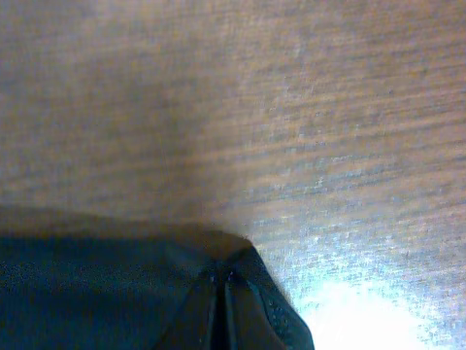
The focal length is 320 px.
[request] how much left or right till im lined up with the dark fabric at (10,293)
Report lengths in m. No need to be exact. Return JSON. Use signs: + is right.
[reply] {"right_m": -0.07}
